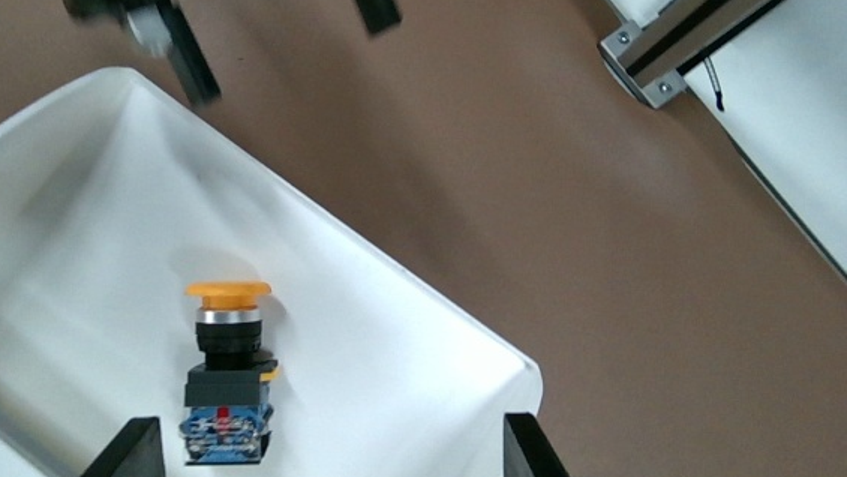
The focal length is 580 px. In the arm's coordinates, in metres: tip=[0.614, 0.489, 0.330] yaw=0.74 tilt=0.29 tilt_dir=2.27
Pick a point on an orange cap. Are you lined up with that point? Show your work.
Orange cap: at (219, 294)
Spot straight below the gripper: (343, 380)
Error right in the image: about -0.054 m
Error up in the image: about 0.041 m
Image right, in the arm's axes = (cos(yaw), sin(yaw)) = (cos(0.74), sin(0.74)) = (0.738, 0.674)
Image up, in the arm's axes = (-sin(yaw), cos(yaw)) = (-0.674, 0.738)
Move = error right * image right + error up * image up = -0.054 * (0.738, 0.674) + 0.041 * (-0.674, 0.738) = (-0.067, -0.006) m
Target = tip + move = (0.614, 0.489) + (-0.067, -0.006) = (0.547, 0.483) m
Length of the move = sqrt((-0.067)^2 + (-0.006)^2) = 0.067 m
Lined up (within 0.02 m)? 0.067 >= 0.02, so no
